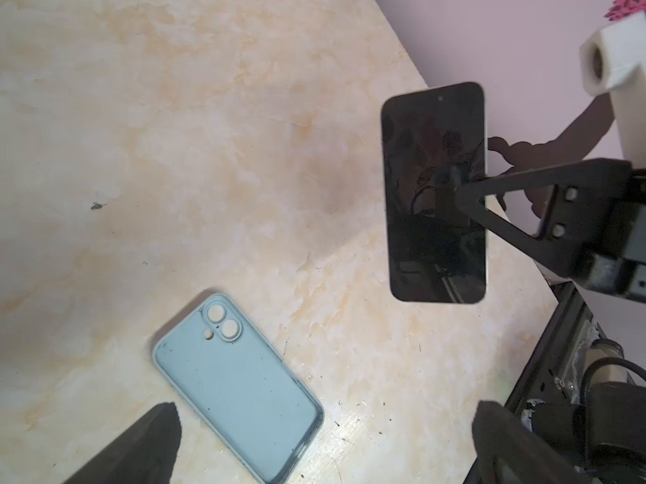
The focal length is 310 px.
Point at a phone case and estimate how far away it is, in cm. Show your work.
Position in the image: (232, 378)
Opposite edges: (182, 321), (302, 454)
Apparent span = sqrt((302 - 182)**2 + (454 - 321)**2) = 179 px
True span ~ 15.3 cm
Depth = focal length * true span / apparent span = 310 * 15.3 / 179 = 26.5 cm
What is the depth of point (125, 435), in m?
0.076
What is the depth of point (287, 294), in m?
0.319
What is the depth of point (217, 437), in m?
0.250
